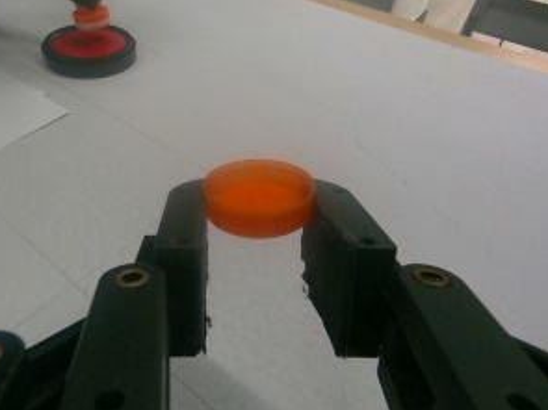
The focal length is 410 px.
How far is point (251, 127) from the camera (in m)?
0.257
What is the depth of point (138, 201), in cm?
20.4
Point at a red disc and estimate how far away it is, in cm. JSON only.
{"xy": [99, 43], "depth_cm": 30.3}
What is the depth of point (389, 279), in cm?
7.2
